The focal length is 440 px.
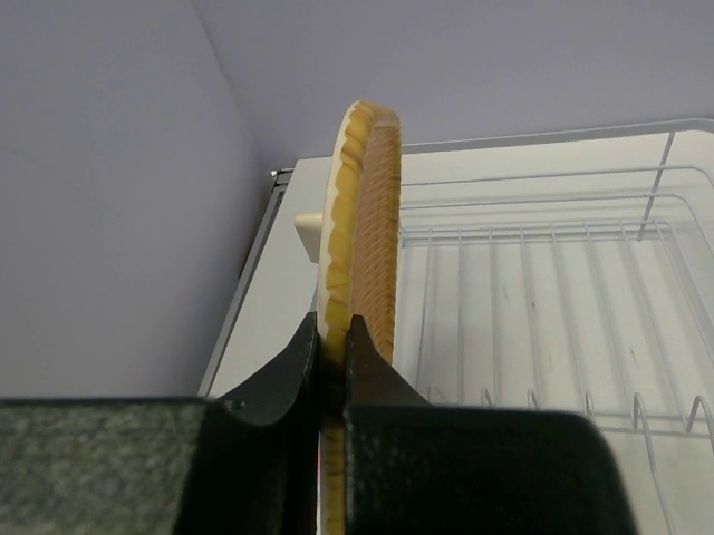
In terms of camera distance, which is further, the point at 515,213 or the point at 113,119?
the point at 515,213

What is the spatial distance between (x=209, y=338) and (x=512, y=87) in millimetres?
461

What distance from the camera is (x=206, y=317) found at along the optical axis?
489mm

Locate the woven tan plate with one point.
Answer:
[363, 212]

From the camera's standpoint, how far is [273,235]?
537mm

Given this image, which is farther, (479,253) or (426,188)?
(426,188)

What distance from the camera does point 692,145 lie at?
0.49 metres

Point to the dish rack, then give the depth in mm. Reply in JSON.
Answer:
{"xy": [536, 290], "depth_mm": 407}

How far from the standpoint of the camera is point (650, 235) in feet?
1.38

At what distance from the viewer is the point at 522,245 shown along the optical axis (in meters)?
0.44

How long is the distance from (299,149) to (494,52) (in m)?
0.29

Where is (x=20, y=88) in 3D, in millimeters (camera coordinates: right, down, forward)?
(-234, -127, 302)

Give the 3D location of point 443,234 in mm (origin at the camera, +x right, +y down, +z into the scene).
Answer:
(97, -39, 479)

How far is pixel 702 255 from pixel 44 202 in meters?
0.55

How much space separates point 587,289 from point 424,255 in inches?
6.23

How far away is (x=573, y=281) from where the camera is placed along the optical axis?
1.329 feet

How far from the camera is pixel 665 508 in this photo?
27.4cm

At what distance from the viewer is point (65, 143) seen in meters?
0.33
